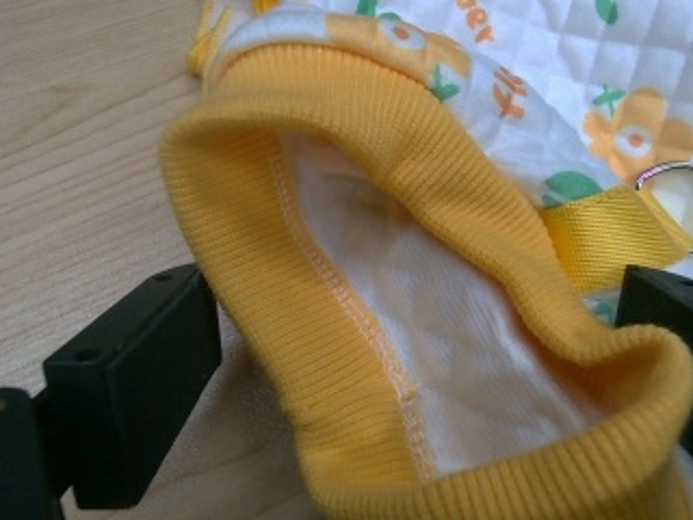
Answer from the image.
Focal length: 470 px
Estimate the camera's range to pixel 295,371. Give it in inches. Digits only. 3.2
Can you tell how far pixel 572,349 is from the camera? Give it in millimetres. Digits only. 63
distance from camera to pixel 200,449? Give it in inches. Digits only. 3.9
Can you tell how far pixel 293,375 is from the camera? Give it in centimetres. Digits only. 8.1
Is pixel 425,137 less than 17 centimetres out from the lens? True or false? True
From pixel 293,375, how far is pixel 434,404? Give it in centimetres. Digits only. 2.6
